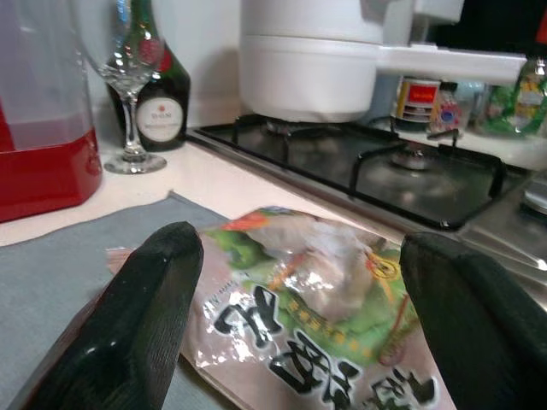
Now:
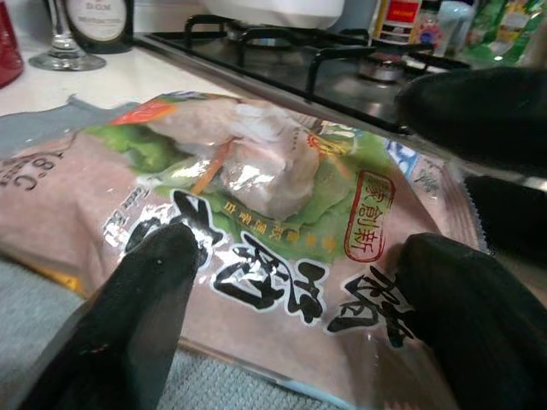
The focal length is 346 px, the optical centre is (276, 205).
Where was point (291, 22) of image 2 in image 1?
[327, 119]
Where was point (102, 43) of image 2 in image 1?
[161, 143]
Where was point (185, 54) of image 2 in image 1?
[232, 149]
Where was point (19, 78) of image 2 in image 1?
[101, 184]
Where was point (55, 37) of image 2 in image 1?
[128, 144]
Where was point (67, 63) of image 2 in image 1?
[134, 166]
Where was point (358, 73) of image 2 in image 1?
[391, 162]
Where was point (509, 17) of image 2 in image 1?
[525, 96]
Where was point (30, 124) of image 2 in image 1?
[118, 234]
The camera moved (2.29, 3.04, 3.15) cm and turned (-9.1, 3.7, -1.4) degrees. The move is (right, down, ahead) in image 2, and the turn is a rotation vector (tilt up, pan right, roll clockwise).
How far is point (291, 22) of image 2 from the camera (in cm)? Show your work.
Match in image 1: (327, 119)
Lens distortion: small
With the camera's turn undone = (327, 119) rotated by (9.1, -3.7, 1.4) degrees = (309, 60)
Parallax in y = 60 − 22 = 38 px
Pixels from centre = 60 − 205 = -145 px
Depth = (focal length × move down − pixels from centre × move ahead) ÷ parallax = (346 × 3.04 − (-145) × 3.15) ÷ 38 = (1051.84 − (-456.75)) ÷ 38 = 1508.59 ÷ 38 = 39.7 cm
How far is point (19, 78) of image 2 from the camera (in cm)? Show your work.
Match in image 1: (101, 184)
Lens distortion: small
With the camera's turn undone = (101, 184) rotated by (9.1, -3.7, 1.4) degrees = (69, 121)
Parallax in x = 69 − 19 = 50 px
Pixels from centre = 69 − 276 = -207 px
Depth = (focal length × move right − pixels from centre × move ahead) ÷ parallax = (346 × 2.29 − (-207) × 3.15) ÷ 50 = (792.34 − (-652.05)) ÷ 50 = 1444.39 ÷ 50 = 28.9 cm
